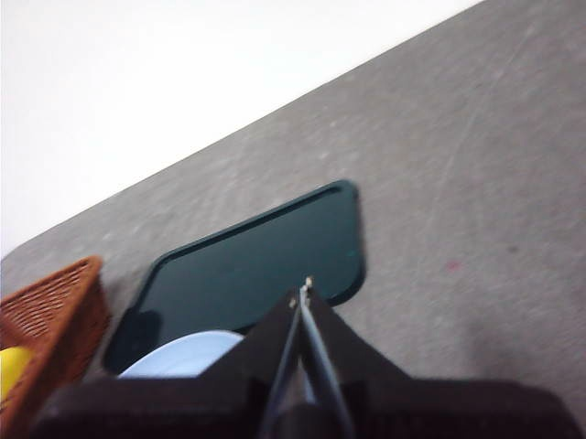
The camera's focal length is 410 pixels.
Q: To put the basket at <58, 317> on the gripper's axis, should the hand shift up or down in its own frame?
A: down
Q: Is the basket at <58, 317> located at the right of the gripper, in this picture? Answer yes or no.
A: no
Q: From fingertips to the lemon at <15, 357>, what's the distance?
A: 384 mm
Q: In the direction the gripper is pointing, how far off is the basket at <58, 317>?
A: 215 mm
